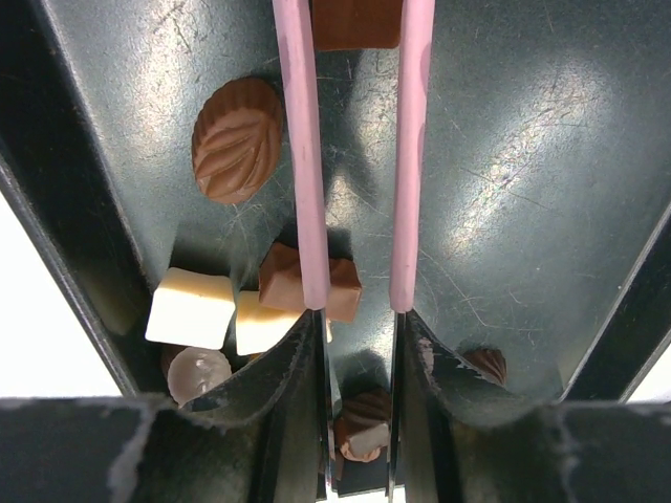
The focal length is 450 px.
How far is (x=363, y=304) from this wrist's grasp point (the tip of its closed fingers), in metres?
0.047

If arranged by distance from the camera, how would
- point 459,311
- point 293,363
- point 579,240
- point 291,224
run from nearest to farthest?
point 293,363, point 291,224, point 579,240, point 459,311

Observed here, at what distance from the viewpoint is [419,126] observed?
107 millimetres

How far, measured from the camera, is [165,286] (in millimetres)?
156

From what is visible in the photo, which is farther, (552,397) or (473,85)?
(552,397)

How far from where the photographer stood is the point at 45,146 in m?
0.122

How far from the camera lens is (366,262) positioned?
7.05 inches

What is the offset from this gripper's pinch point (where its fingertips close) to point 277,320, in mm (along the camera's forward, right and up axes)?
(20, -30, -6)

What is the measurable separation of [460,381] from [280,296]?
88 millimetres

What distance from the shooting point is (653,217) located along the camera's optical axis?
18.0 cm

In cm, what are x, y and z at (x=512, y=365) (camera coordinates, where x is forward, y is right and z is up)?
(24.1, 9.7, -6.2)

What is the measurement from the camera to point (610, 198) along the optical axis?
0.171m

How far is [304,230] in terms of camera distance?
0.390ft

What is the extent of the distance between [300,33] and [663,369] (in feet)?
0.973

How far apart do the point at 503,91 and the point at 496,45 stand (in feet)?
0.049

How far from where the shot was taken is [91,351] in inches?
7.68

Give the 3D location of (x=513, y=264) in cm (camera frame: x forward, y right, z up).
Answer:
(18.9, 7.6, -0.6)

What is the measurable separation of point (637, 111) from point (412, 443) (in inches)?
5.36

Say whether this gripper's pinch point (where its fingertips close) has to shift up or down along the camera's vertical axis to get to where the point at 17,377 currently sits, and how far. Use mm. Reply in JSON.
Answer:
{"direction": "down", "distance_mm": 35}

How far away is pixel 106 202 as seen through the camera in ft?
0.477

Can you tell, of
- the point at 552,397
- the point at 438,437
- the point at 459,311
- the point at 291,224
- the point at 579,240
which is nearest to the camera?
the point at 438,437

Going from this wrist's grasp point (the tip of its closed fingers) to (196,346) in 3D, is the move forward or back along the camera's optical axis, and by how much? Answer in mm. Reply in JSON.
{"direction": "forward", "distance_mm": 25}

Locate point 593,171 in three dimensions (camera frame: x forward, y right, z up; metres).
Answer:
(0.162, 0.096, 0.030)

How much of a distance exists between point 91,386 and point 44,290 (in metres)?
0.061

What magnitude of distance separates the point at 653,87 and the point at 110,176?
0.579 feet

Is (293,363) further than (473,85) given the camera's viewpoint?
No

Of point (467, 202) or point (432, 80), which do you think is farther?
point (467, 202)
